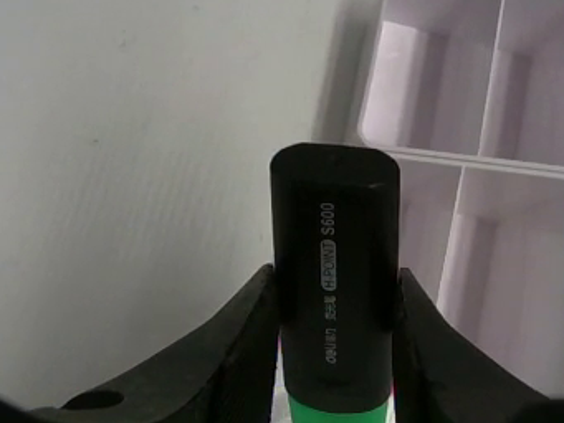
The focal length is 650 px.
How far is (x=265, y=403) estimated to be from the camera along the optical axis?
11.5 centimetres

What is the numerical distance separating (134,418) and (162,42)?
0.306m

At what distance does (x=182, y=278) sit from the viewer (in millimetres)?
334

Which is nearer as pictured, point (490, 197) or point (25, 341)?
point (490, 197)

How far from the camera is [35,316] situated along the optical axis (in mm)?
329

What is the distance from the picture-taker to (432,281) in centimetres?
26.4

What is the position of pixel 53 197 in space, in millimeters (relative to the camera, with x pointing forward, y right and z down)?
(337, -112, -7)

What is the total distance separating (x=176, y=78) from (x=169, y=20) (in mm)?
32

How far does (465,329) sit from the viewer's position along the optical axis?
330 millimetres

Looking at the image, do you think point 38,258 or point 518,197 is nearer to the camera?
point 518,197

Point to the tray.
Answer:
(505,161)

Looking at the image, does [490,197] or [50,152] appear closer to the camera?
[490,197]

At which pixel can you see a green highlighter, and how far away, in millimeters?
[331, 285], 132 millimeters

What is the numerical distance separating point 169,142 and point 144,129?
1.4cm

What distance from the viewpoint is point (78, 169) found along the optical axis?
1.113 ft

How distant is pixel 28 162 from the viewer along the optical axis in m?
0.339

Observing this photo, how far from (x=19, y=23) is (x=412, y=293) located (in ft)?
0.968

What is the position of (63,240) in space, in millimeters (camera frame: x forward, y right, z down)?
(334, -106, 14)

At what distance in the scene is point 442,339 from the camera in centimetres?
9.9
